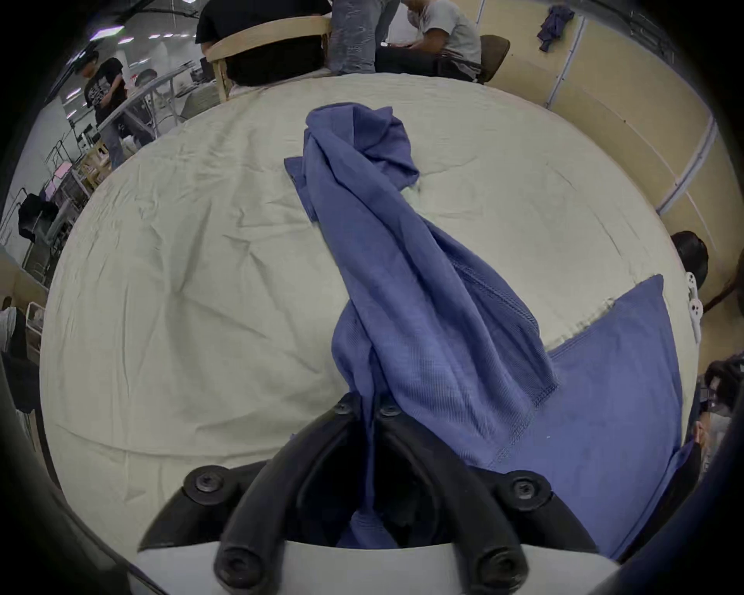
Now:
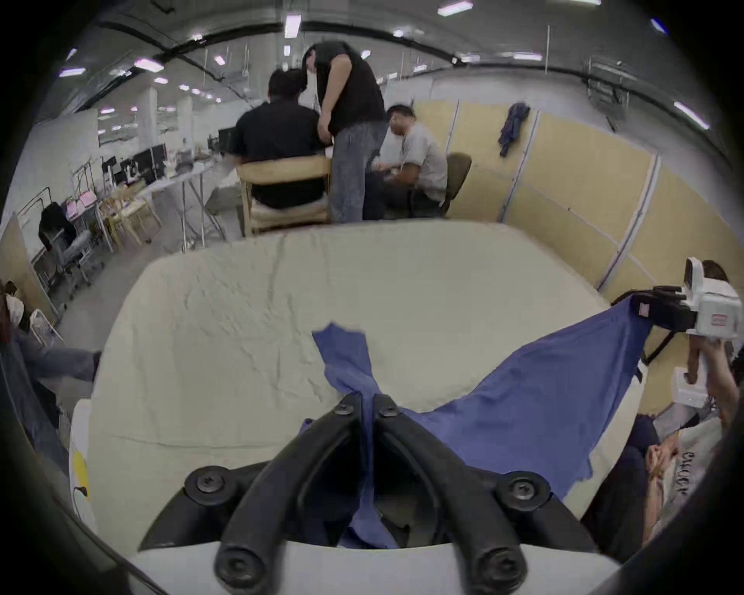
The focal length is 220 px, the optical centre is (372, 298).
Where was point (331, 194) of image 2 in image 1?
[330, 50]
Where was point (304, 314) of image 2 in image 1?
[275, 149]
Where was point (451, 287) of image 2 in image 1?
[528, 140]
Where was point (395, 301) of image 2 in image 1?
[451, 133]
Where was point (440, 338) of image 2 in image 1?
[545, 199]
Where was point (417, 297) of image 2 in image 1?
[486, 136]
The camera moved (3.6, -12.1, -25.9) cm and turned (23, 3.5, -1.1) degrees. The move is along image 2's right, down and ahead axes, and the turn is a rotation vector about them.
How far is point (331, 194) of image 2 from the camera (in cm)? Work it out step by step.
In image 1: (330, 50)
Lens distortion: too large to triangulate
Estimated depth ≈ 103.2 cm
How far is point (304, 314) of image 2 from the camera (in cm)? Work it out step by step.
In image 1: (275, 149)
Lens distortion: too large to triangulate
Estimated depth ≈ 50.4 cm
